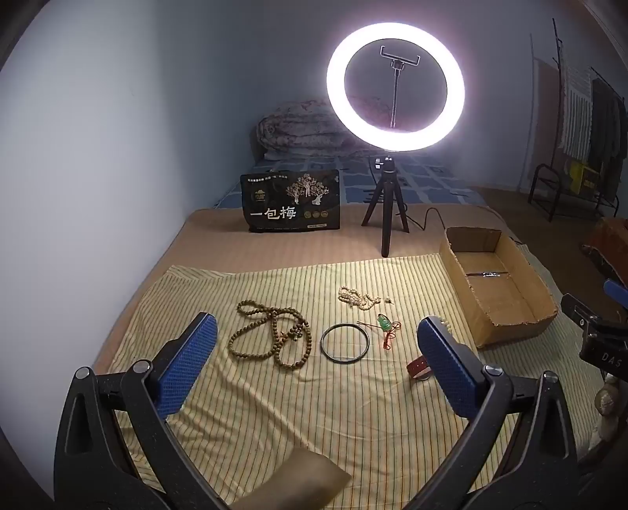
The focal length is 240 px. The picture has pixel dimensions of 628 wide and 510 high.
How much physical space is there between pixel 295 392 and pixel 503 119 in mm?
2224

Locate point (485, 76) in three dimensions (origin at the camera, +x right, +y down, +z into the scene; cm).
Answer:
(129.9, -130.2, 113.0)

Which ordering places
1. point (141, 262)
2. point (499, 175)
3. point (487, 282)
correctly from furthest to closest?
point (499, 175) → point (141, 262) → point (487, 282)

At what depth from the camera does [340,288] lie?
0.425m

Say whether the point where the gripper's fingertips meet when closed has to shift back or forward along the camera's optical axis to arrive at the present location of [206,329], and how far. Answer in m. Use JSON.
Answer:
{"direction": "back", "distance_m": 0.035}

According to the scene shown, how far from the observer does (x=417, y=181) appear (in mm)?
894

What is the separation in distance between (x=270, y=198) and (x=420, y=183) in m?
0.619

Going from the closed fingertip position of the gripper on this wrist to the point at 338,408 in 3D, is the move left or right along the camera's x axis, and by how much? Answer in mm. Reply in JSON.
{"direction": "right", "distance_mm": 30}

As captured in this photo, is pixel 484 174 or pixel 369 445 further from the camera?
pixel 484 174

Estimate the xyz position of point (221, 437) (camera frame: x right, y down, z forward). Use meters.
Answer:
(-0.117, 0.239, 0.219)

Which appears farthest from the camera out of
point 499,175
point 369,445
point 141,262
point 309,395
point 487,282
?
point 499,175

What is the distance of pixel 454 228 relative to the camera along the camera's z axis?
450 mm

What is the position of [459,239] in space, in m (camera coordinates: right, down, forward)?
(0.315, -0.020, 0.461)

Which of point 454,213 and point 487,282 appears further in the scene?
point 454,213

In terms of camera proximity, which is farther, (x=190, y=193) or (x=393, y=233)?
(x=190, y=193)

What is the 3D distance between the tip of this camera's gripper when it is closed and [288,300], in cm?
29.2

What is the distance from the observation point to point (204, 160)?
2.425 ft

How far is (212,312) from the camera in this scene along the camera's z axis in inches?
15.38

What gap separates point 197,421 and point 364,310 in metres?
0.310

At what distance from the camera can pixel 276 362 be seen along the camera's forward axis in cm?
31.1

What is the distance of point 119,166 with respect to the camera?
14.77 inches

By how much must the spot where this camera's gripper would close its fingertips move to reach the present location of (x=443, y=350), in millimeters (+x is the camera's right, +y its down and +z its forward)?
(50, 5, -52)

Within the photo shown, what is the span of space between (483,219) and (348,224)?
42.9 cm

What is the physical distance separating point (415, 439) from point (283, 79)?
5.418 ft

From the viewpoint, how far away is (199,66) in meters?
0.588

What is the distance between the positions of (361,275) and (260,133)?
3.237ft

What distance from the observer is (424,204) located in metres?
0.687
